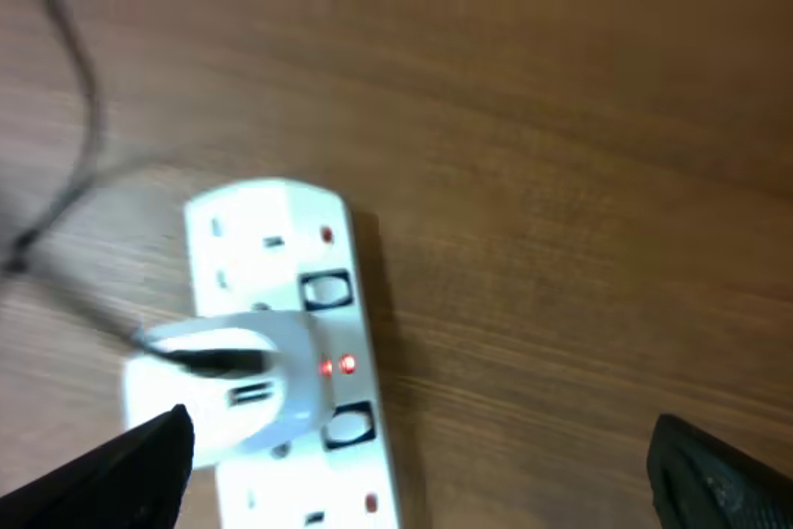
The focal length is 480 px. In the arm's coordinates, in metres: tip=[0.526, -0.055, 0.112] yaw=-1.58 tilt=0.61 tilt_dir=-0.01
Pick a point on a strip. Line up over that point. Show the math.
Strip: pixel (360, 390)
Spot straight below the gripper: (421, 390)
Error right in the picture: about -0.024 m
Error up in the picture: about 0.002 m
Picture right, in the arm's axes = (cos(yaw), sin(yaw)) = (cos(-1.58), sin(-1.58)) = (-0.009, -1.000)
Picture up, in the arm's axes = (-sin(yaw), cos(yaw)) = (1.000, -0.009)
Move = error right * picture right + error up * picture up = -0.024 * (-0.009, -1.000) + 0.002 * (1.000, -0.009) = (0.002, 0.024) m
Goal = tip + move = (0.526, -0.055) + (0.002, 0.024) = (0.528, -0.031) m
Length of the move = sqrt(0.002^2 + 0.024^2) = 0.024 m
Lined up before the move (within 0.02 m)? 0.024 >= 0.02, so no
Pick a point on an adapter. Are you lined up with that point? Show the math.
Adapter: pixel (213, 385)
Spot straight below the gripper: (421, 390)
Error right in the picture: about -0.068 m
Error up in the picture: about 0.005 m
Picture right, in the arm's axes = (cos(yaw), sin(yaw)) = (cos(-1.58), sin(-1.58)) = (-0.009, -1.000)
Picture up, in the arm's axes = (-sin(yaw), cos(yaw)) = (1.000, -0.009)
Move = error right * picture right + error up * picture up = -0.068 * (-0.009, -1.000) + 0.005 * (1.000, -0.009) = (0.006, 0.068) m
Goal = tip + move = (0.526, -0.055) + (0.006, 0.068) = (0.532, 0.013) m
Length of the move = sqrt(0.006^2 + 0.068^2) = 0.068 m
Lined up (within 0.02 m)? 0.068 >= 0.02, so no
